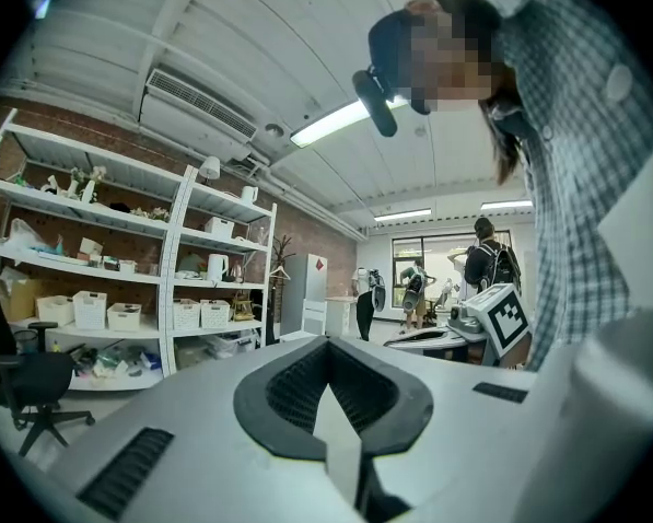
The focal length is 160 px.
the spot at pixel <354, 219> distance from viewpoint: 4.52 metres
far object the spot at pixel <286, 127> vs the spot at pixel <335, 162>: the spot at pixel <335, 162>
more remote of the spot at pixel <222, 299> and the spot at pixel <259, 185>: the spot at pixel <259, 185>
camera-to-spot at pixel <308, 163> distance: 2.34 metres
